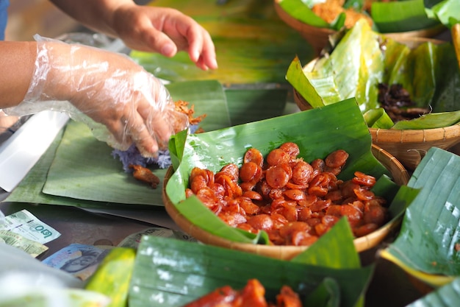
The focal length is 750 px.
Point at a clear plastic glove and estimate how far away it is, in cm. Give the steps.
Location: (102, 96)
Edges: (34, 68), (181, 129)
Apparent span = √((181 − 34)² + (129 − 68)²) = 159 px
Physical span ≈ 19.4 cm
Depth = focal length × physical span ÷ apparent span = 750 × 19.4 ÷ 159 = 91.5 cm
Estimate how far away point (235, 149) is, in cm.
88.6
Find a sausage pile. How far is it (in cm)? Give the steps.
Location: (289, 195)
Edges: (189, 186), (384, 204)
Apparent span = √((384 − 189)² + (204 − 186)²) = 196 px
Physical span ≈ 21.6 cm
Depth = focal length × physical span ÷ apparent span = 750 × 21.6 ÷ 196 = 82.7 cm
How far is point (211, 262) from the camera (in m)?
0.701
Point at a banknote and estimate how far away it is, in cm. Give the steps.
Location: (153, 232)
Edges: (120, 242), (193, 238)
Apparent span = √((193 − 120)² + (242 − 238)²) = 73 px
Physical span ≈ 8.6 cm
Depth = focal length × physical span ÷ apparent span = 750 × 8.6 ÷ 73 = 88.4 cm
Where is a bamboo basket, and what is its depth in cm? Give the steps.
Location: (290, 250)
Edges: (187, 233), (407, 182)
Apparent span = √((407 − 187)² + (233 − 182)²) = 226 px
Physical span ≈ 22.1 cm
Depth = focal length × physical span ÷ apparent span = 750 × 22.1 ÷ 226 = 73.3 cm
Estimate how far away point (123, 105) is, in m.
0.917
